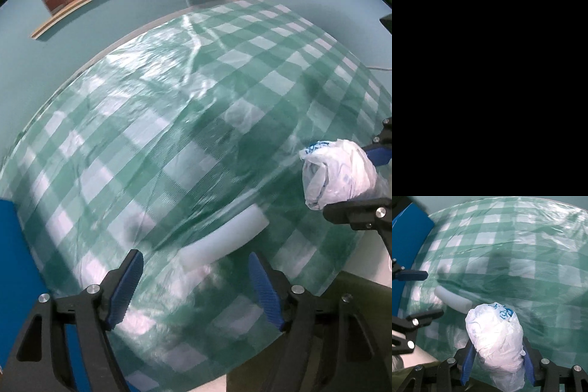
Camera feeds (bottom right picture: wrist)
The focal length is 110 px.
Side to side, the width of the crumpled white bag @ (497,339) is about 4.1 cm.
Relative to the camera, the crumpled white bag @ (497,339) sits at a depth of 8.4 cm.
